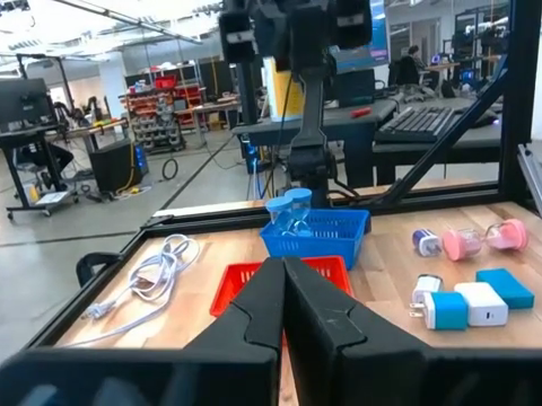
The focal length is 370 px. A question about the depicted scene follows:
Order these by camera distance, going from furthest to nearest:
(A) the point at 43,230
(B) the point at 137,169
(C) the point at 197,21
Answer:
(C) the point at 197,21 > (B) the point at 137,169 > (A) the point at 43,230

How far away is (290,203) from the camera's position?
0.564m

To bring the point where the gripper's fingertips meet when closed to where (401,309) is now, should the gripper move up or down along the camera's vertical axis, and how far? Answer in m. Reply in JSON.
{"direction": "down", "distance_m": 0.106}

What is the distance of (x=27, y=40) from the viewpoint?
4600mm

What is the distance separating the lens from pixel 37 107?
11.752 feet

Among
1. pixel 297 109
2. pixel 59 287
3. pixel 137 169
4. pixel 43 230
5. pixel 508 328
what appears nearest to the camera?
pixel 508 328

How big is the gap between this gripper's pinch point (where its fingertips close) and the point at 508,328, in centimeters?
38.6

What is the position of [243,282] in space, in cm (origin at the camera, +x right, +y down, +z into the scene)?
(-3.7, 10.6, 48.3)

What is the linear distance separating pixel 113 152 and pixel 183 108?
1378mm

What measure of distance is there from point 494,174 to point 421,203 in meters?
0.211

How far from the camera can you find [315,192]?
71.9cm

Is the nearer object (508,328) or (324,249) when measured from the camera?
(508,328)

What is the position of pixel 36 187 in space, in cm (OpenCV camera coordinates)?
(-276.3, -18.0, 412.7)

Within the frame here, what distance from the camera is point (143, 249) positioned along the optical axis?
2.274ft

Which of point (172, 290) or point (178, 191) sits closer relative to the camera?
point (172, 290)

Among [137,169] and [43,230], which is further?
[137,169]

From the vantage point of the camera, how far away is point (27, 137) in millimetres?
3523

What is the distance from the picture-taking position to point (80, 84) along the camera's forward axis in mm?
4924

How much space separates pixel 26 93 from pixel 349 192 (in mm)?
3886

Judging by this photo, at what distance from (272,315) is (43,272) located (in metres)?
3.074

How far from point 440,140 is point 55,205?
4375 millimetres

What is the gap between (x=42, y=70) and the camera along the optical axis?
4781mm

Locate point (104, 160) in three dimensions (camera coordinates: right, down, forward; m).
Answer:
(-1.933, -0.491, 4.123)

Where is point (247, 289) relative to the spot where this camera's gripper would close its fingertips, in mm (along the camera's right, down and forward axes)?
(-9, -1, -30)

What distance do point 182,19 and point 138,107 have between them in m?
1.332

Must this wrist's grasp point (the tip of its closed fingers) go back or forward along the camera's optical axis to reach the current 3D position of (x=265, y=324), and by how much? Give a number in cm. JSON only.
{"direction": "back", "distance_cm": 4.5}

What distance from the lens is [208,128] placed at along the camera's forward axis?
5.675 metres
